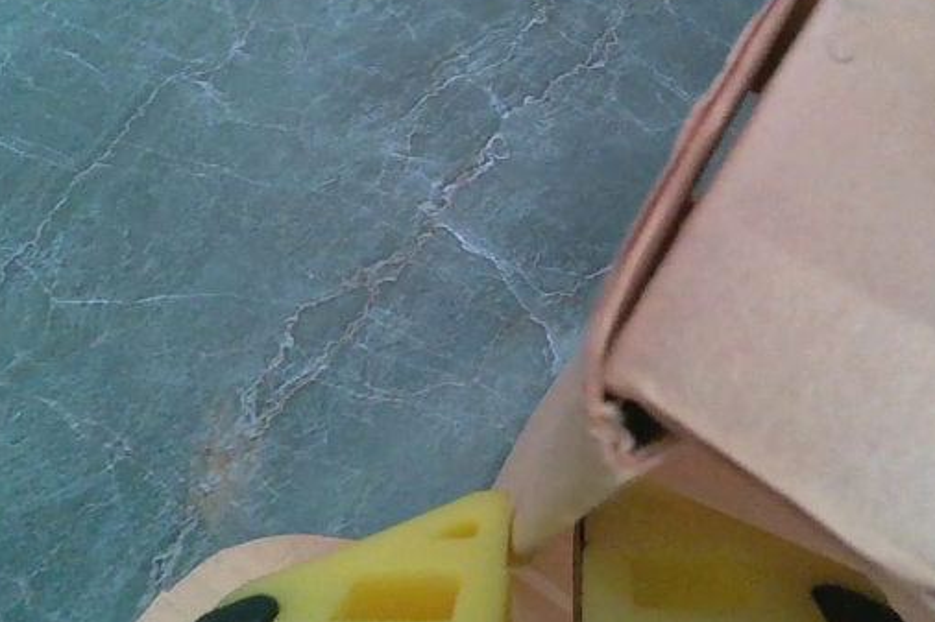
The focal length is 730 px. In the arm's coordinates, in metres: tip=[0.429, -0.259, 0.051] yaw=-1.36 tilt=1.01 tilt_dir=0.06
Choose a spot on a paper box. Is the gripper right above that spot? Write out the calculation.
Paper box: pixel (830, 347)
Going straight down, the gripper lands at: (545, 508)
Offset right in the picture ≈ 0.007 m
Offset up in the picture ≈ 0.000 m
Picture right, in the arm's axes = (cos(yaw), sin(yaw)) = (cos(-1.36), sin(-1.36)) = (0.209, -0.978)
Picture up, in the arm's axes = (-sin(yaw), cos(yaw)) = (0.978, 0.209)
Move = offset right · picture right + offset up · picture up = 0.007 · (0.209, -0.978) + 0.000 · (0.978, 0.209) = (0.001, -0.007) m
Goal = tip + move = (0.429, -0.259) + (0.001, -0.007) = (0.430, -0.266) m
Distance to move = √(0.001² + (-0.007)²) = 0.007 m
Lined up (within 0.02 m)? 0.007 < 0.02, so yes
